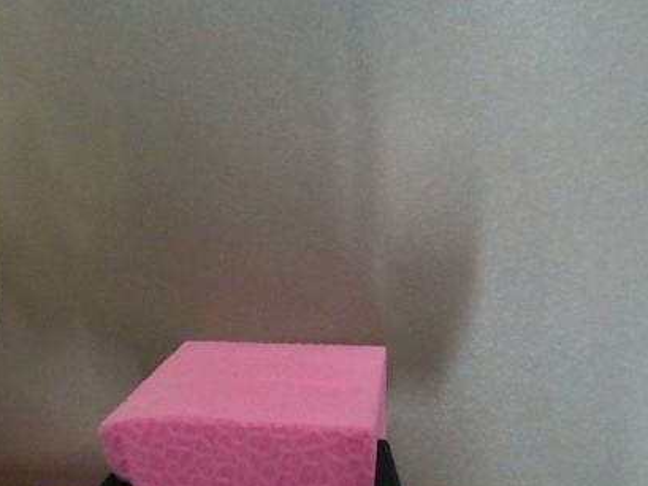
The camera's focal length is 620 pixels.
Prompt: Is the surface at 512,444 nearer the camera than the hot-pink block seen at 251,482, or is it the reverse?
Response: the hot-pink block seen at 251,482

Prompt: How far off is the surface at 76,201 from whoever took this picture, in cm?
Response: about 18 centimetres

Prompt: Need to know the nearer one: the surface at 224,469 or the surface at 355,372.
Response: the surface at 224,469

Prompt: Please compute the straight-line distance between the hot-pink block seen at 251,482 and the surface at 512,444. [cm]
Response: about 9 centimetres

